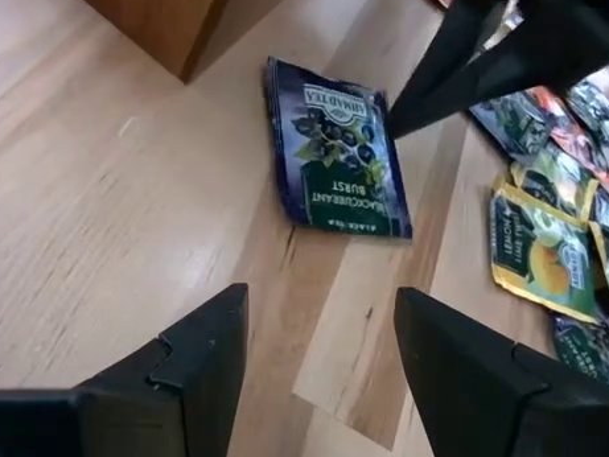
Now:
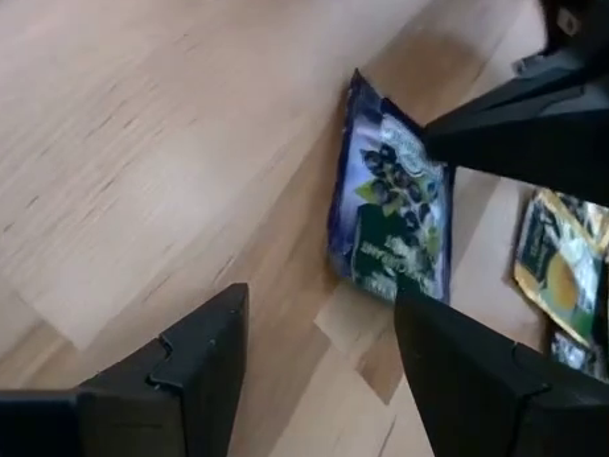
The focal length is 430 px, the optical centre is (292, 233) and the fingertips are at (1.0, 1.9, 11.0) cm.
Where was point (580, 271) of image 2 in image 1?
[565, 252]
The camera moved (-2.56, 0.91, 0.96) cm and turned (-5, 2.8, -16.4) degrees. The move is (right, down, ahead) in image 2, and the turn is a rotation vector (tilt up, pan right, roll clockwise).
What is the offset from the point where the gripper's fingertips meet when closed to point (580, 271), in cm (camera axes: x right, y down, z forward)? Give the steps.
In image 1: (565, 252)
Lens distortion: small
Without the rotation = (565, 252) rotated by (5, -2.8, 16.4) degrees = (524, 286)
Parallax in x = 524 − 580 = -56 px
Pixels from centre = 524 − 292 = 232 px
Depth = (focal length × move right − pixels from centre × move ahead) ÷ parallax = (430 × (-2.56) − 232 × 0.96) ÷ (-56) = (-1100.8 − 222.72) ÷ (-56) = -1323.52 ÷ (-56) = 23.6 cm
Right of the camera ≈ 16.0 cm
Down from the camera ≈ 2.1 cm
From the fingertips = (right, down, depth) − fingertips = (16.0, 2.1, 23.6) − (1.0, 1.9, 11.0) = (15.0, 0.2, 12.6) cm
Between the fingers? no
